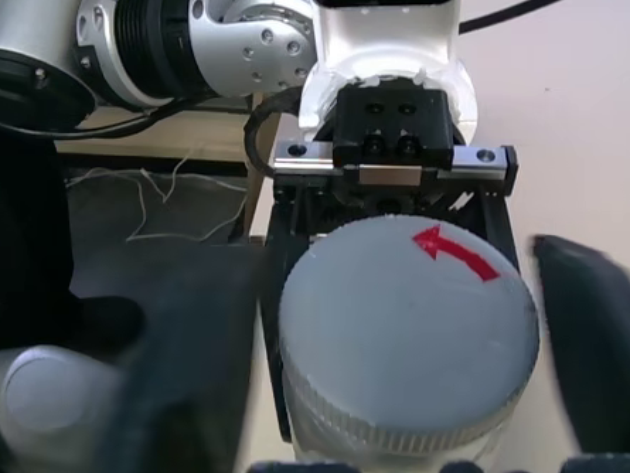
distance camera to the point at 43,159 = 96.2 centimeters.
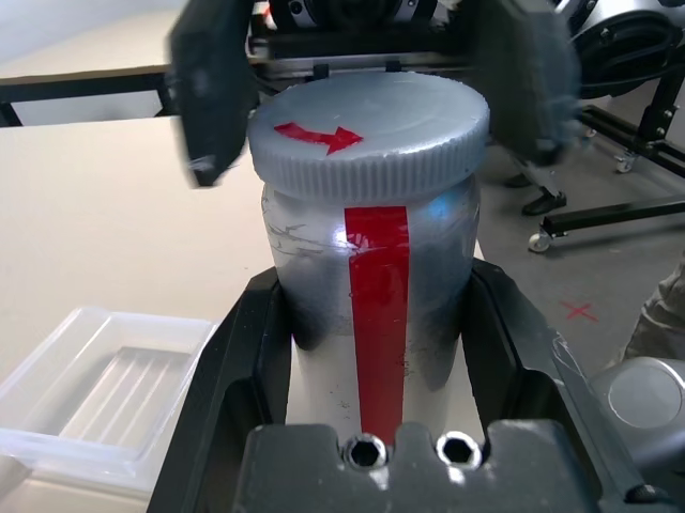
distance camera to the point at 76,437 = 23.8 centimeters.
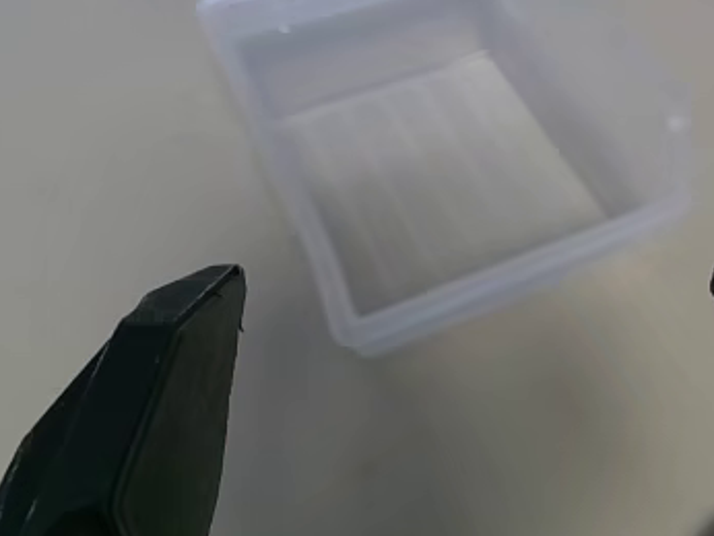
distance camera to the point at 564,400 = 20.1 centimeters.
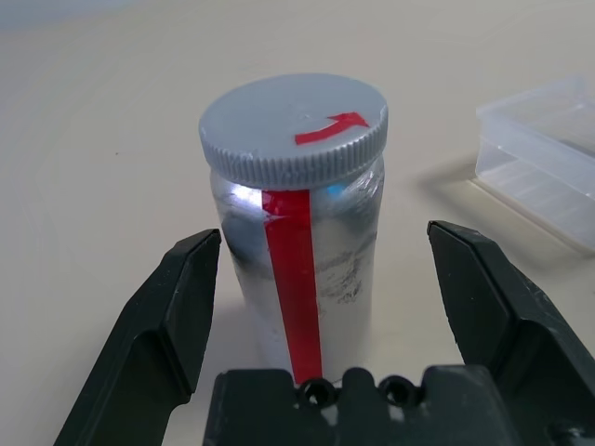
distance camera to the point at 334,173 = 8.0 centimeters.
